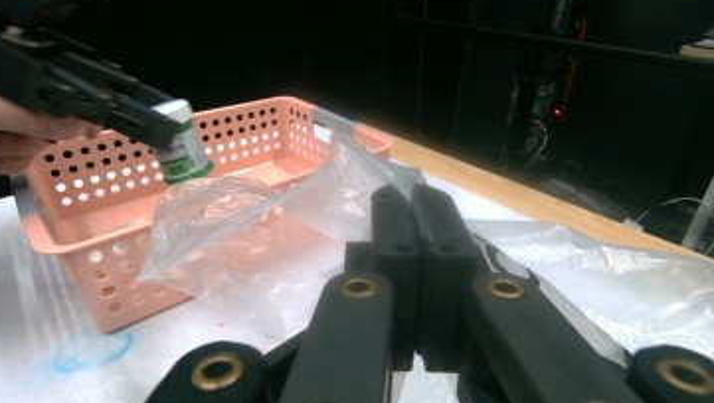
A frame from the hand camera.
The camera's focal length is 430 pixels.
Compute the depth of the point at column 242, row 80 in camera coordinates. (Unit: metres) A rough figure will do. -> 1.1
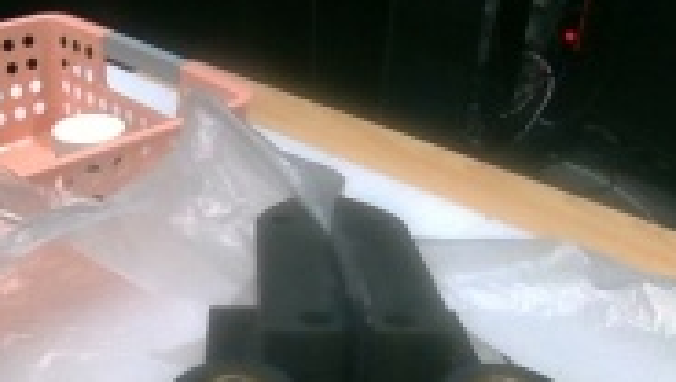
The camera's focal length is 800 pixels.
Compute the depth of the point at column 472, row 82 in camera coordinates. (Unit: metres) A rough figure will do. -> 1.8
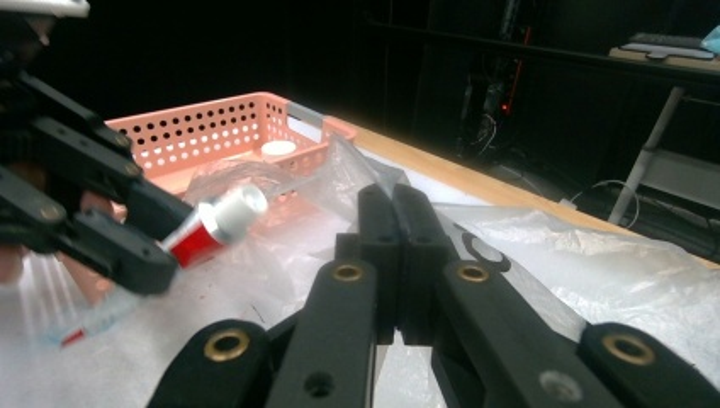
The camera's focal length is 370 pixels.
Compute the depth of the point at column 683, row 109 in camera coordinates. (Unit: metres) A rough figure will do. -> 1.2
